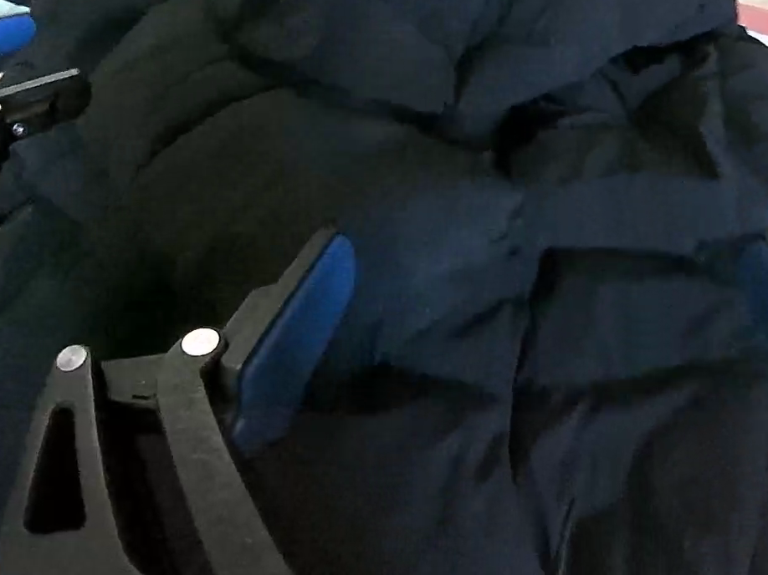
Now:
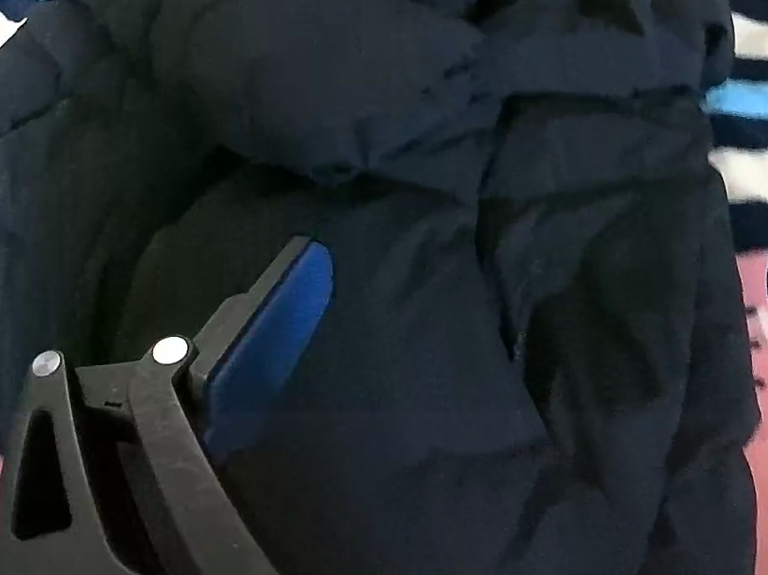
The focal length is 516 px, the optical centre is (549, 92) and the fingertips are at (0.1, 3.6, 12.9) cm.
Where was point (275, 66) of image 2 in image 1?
[246, 252]
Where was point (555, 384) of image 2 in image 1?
out of view
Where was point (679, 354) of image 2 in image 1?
out of view
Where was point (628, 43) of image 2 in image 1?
[698, 189]
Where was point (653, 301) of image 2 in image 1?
[712, 518]
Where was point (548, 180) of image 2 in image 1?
[595, 367]
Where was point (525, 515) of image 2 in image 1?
out of view
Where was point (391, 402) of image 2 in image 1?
out of view
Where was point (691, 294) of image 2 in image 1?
[755, 509]
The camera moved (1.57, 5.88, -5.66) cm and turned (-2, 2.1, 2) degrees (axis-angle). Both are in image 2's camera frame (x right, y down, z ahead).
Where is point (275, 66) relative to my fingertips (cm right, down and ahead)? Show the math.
Match in image 1: (246, 252)
Lens distortion: too large to triangulate
Depth ≈ 20.2 cm
Right of the camera ≈ -12.0 cm
Down from the camera ≈ -1.1 cm
From the fingertips = (right, down, depth) − fingertips = (-12.0, -1.1, 20.2) − (0.1, 3.6, 12.9) = (-12.1, -4.7, 7.3) cm
Would the fingertips close on that exact spot? no
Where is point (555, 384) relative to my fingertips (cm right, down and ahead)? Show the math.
Match in image 1: out of view, so can't triangulate
Depth ≈ 15.9 cm
Right of the camera ≈ 0.2 cm
Down from the camera ≈ 10.2 cm
From the fingertips = (right, down, depth) − fingertips = (0.2, 10.2, 15.9) − (0.1, 3.6, 12.9) = (0.1, 6.6, 3.0) cm
Would the fingertips close on that exact spot? no
